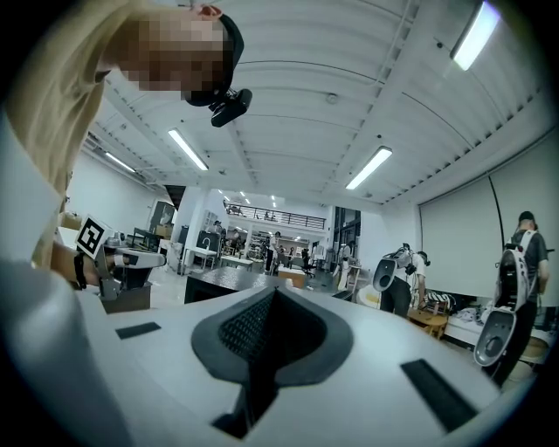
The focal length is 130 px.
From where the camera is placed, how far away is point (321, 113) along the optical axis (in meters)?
1.379

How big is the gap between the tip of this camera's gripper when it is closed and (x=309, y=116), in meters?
2.025

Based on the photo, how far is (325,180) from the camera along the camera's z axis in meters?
2.933

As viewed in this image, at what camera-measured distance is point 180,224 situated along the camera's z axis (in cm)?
359.5

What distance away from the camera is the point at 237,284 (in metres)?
0.430

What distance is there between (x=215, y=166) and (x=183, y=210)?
188.9 centimetres

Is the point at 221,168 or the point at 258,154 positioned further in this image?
the point at 221,168

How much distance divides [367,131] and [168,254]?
15.667ft

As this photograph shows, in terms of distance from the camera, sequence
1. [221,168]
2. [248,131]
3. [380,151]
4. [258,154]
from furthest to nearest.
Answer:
[221,168], [258,154], [248,131], [380,151]

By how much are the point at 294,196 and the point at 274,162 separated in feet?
4.086

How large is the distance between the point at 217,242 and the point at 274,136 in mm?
3063

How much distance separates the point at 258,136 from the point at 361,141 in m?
1.631

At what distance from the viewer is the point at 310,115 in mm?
1454

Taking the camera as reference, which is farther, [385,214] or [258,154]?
[385,214]

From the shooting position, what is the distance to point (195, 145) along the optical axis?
231.2 cm

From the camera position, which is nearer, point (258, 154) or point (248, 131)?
point (248, 131)

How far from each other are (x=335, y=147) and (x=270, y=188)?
2131 millimetres

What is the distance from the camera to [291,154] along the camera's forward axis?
2.298m

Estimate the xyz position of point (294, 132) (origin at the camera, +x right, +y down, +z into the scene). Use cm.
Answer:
(23.0, -134.8, 179.2)

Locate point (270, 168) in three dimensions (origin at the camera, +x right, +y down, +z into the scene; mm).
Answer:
(-212, -1181, 2855)

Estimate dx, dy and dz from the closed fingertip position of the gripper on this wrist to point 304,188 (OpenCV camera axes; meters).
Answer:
(0.681, -0.934, 3.406)

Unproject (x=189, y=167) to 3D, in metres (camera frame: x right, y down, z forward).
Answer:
(-2.609, -1.531, 3.212)

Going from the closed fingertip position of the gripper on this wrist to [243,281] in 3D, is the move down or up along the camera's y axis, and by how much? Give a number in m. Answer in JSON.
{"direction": "down", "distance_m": 0.191}

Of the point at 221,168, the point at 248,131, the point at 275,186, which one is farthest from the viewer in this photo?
the point at 275,186

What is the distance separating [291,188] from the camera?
363.7 centimetres

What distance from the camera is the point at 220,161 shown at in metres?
2.847

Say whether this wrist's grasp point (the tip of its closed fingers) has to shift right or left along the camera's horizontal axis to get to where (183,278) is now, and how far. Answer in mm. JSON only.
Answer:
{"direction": "left", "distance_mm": 2417}
